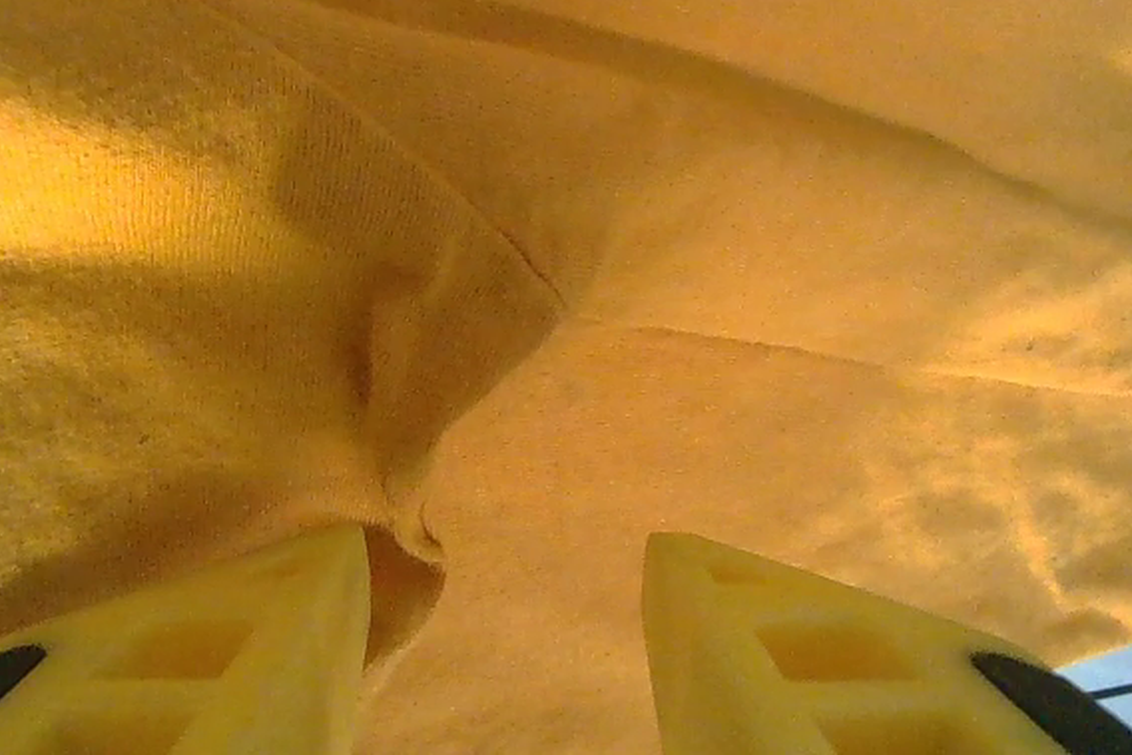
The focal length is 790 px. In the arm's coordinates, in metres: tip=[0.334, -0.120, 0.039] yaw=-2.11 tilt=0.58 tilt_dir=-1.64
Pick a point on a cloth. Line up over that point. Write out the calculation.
Cloth: pixel (513, 186)
Going straight down, the gripper lands at: (430, 497)
Offset right in the picture ≈ 0.015 m
Offset up in the picture ≈ 0.043 m
Picture right, in the arm's axes = (cos(yaw), sin(yaw)) = (cos(-2.11), sin(-2.11)) = (-0.513, -0.858)
Picture up, in the arm's axes = (-sin(yaw), cos(yaw)) = (0.858, -0.513)
Move = offset right · picture right + offset up · picture up = 0.015 · (-0.513, -0.858) + 0.043 · (0.858, -0.513) = (0.029, -0.035) m
Goal = tip + move = (0.334, -0.120) + (0.029, -0.035) = (0.363, -0.155) m
Length of the move = √(0.029² + (-0.035)²) = 0.045 m
Lined up before moving (within 0.02 m)? 0.045 ≥ 0.02, so no
